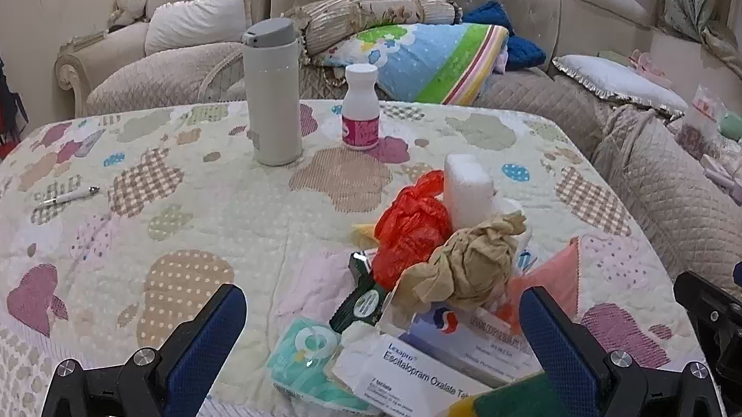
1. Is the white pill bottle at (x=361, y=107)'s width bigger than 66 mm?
Nope.
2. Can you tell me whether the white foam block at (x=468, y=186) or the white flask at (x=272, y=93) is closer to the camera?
white foam block
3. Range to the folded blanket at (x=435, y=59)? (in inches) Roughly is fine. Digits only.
37
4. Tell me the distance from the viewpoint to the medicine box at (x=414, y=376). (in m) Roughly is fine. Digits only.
0.16
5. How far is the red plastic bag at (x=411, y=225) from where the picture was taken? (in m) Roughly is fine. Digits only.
0.24
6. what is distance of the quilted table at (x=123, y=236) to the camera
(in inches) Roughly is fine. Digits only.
11
